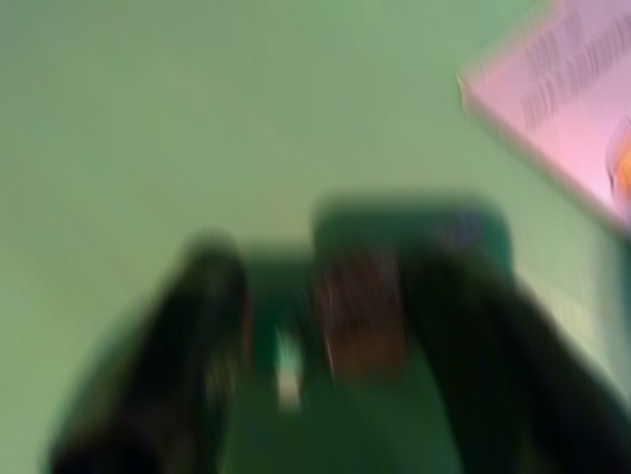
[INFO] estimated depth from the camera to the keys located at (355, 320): 4 inches
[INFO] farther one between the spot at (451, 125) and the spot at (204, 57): the spot at (204, 57)
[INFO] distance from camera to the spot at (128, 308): 5 inches
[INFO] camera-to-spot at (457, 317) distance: 3 inches
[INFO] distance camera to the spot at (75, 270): 5 inches
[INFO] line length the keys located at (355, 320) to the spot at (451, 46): 3 inches
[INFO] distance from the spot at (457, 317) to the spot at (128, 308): 3 inches
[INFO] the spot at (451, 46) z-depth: 5 inches
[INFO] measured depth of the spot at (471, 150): 5 inches
